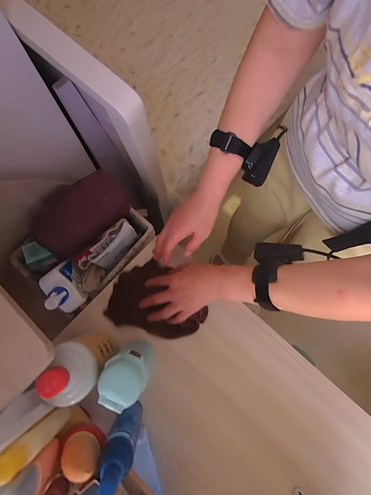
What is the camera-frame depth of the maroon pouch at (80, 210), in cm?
53.9
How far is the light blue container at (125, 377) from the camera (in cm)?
38.5
